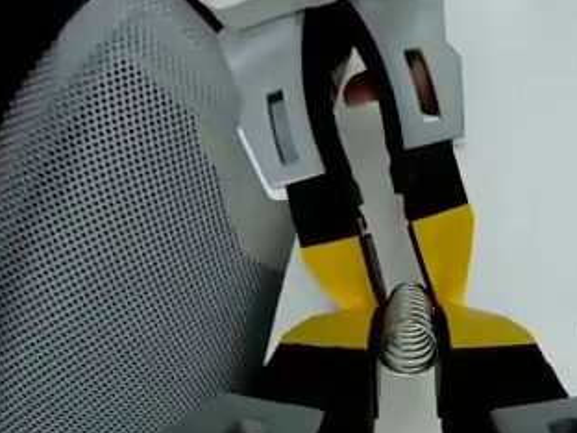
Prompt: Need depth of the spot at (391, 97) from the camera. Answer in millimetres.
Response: 123 millimetres

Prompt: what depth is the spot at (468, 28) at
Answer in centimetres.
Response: 26.6 centimetres

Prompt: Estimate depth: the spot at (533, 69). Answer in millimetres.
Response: 236 millimetres

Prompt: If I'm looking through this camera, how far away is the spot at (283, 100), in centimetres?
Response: 13.1 centimetres

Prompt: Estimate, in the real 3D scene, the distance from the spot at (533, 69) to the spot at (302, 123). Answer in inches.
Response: 8.7 inches

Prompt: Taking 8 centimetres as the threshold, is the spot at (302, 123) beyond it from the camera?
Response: Yes

